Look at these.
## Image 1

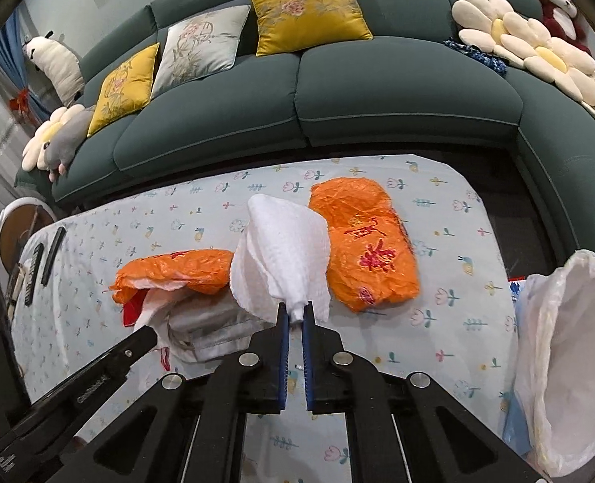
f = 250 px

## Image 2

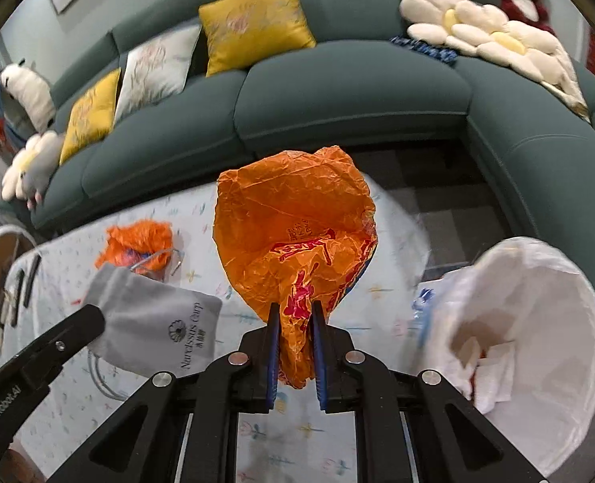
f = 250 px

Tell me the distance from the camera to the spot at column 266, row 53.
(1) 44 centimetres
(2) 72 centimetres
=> 2
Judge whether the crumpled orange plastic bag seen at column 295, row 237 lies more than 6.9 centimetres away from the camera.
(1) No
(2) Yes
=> 2
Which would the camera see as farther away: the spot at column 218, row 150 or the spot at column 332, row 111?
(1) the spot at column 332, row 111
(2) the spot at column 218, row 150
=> 2
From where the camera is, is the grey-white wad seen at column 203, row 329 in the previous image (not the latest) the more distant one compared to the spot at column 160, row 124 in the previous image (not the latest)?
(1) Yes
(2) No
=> 2
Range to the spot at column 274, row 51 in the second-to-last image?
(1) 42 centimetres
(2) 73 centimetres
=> 2
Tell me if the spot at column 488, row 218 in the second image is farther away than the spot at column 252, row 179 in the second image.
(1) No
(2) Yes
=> 2
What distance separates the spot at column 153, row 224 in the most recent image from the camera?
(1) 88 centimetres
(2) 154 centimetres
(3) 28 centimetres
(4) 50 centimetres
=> 3
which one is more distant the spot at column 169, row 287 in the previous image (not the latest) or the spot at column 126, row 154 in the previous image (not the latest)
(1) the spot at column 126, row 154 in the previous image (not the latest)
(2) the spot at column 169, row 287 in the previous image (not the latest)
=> 1
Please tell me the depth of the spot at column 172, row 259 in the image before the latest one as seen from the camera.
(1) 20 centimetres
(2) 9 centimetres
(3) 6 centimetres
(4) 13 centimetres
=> 1
